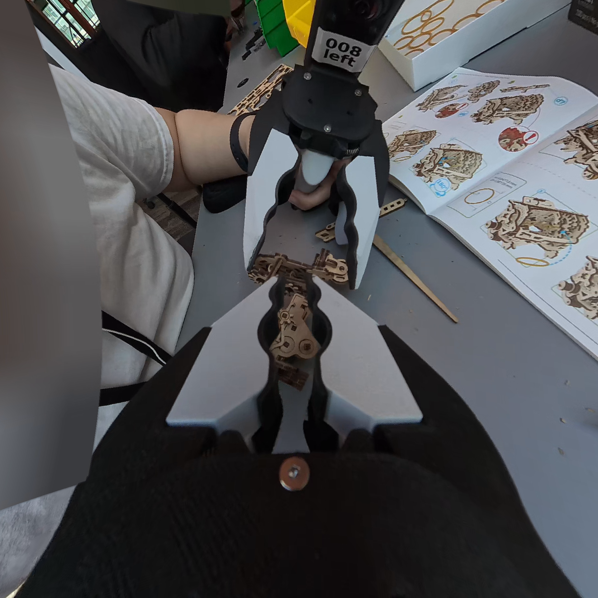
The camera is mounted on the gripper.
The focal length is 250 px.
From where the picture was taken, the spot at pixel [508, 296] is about 0.163 metres away.
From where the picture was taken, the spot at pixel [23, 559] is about 0.161 metres away.
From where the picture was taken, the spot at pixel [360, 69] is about 0.184 metres away.
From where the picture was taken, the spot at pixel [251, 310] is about 0.104 metres away.
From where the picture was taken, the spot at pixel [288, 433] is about 0.190 metres away.
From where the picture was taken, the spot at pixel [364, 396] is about 0.069 metres away.
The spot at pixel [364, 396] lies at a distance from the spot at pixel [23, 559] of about 0.257 metres.
